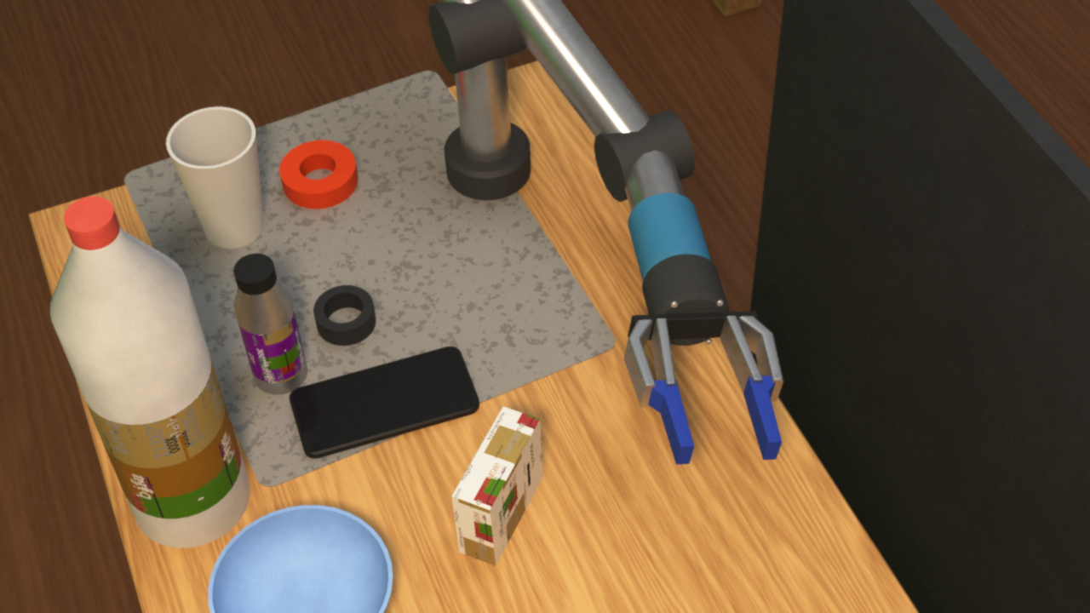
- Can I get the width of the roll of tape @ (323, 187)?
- around 6.5 cm
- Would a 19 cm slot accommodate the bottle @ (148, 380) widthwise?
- yes
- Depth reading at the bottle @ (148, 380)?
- around 101.4 cm
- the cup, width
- around 6.4 cm
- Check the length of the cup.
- around 11.9 cm
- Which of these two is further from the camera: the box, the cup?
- the cup
